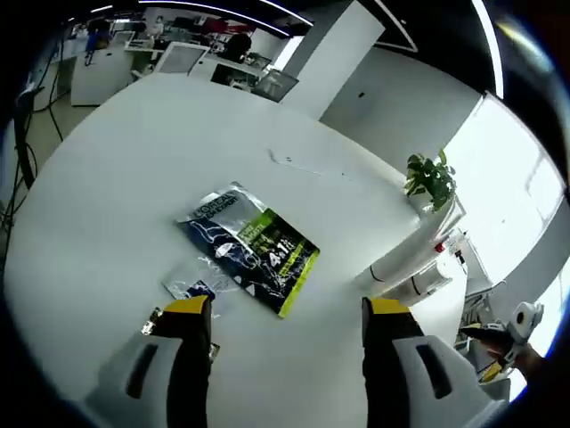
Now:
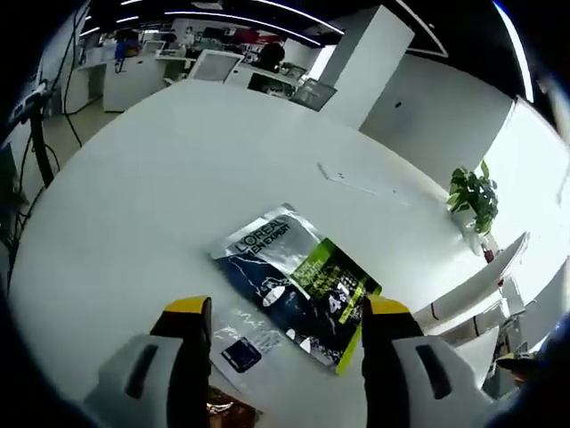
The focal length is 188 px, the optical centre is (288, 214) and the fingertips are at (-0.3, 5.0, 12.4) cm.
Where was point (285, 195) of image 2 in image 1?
[237, 175]
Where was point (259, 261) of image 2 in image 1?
[212, 224]
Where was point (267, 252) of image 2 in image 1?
[218, 217]
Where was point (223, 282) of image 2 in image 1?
[186, 240]
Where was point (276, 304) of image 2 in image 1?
[226, 256]
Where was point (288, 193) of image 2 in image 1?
[240, 173]
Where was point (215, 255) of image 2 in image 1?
[178, 220]
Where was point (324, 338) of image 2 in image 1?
[267, 285]
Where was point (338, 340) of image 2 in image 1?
[280, 288]
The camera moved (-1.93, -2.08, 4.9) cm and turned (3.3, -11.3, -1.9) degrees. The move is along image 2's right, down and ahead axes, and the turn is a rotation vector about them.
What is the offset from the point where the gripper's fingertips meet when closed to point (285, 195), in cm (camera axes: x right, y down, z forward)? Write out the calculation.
Same point in image 1: (237, 175)
Lens distortion: too large to triangulate
Depth ≈ 24.5 cm
Right of the camera = (x - centre x) * depth / focal length = (285 - 288) * 24.5 / 188 = -0.4 cm
Down from the camera = (y - centre y) * depth / focal length = (195 - 214) * 24.5 / 188 = -2.5 cm
From the fingertips = (right, down, depth) - fingertips = (-0.4, -2.5, 24.5) - (-0.3, 5.0, 12.4) = (-0.1, -7.5, 12.1) cm
If I closed now, would that point be between the fingertips? no
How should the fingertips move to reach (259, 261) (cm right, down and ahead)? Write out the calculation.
Same point in image 1: (212, 224)
Lens distortion: small
Without the rotation = (212, 224) rotated by (-3.3, 11.3, 1.9) degrees = (252, 232)
Shift in y = 232 - 261 = -29 px
Pixels from centre = 232 - 214 = 18 px
Depth = (focal length * move down - pixels from centre * move ahead) / shift = (188 * (-2.08) - 18 * 4.9) / (-29) = (-391.04 - 88.2) / (-29) = -479.24 / (-29) = 16.5 cm
Right of the camera ≈ -2.6 cm
Down from the camera ≈ 4.3 cm
From the fingertips = (right, down, depth) - fingertips = (-2.6, 4.3, 16.5) - (-0.3, 5.0, 12.4) = (-2.3, -0.7, 4.1) cm
If I closed now, would that point be between the fingertips? no
